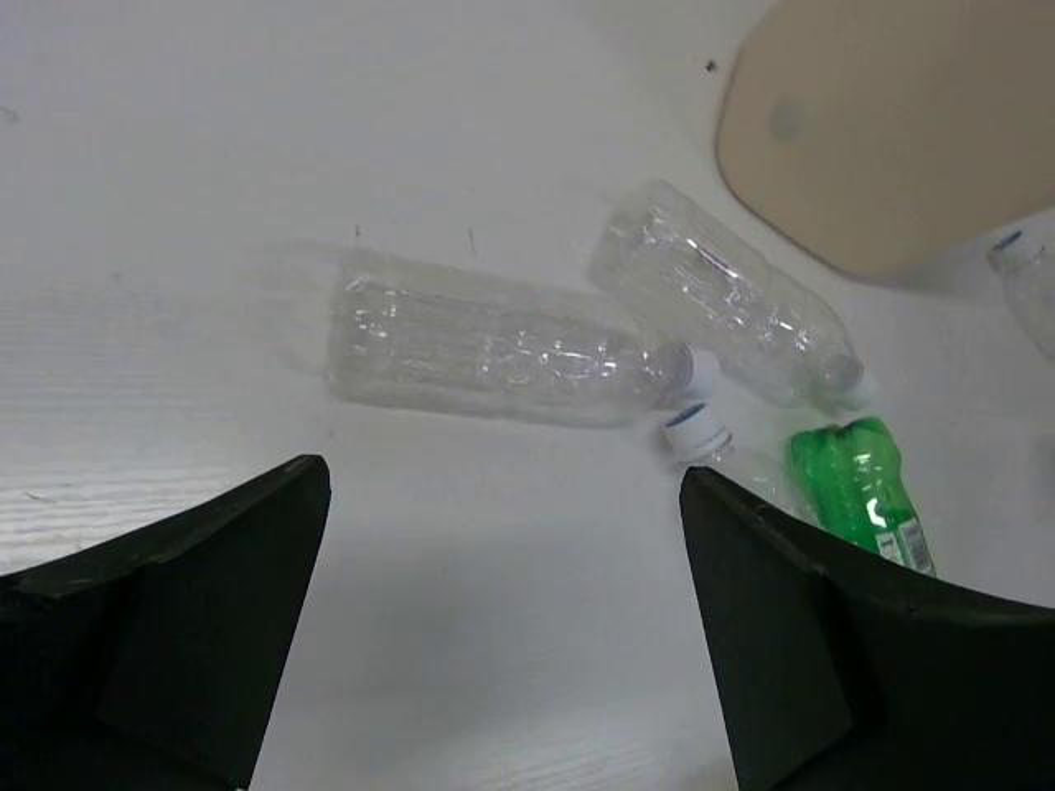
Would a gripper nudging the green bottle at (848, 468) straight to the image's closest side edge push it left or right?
Right.

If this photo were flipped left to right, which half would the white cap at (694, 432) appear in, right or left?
Left.

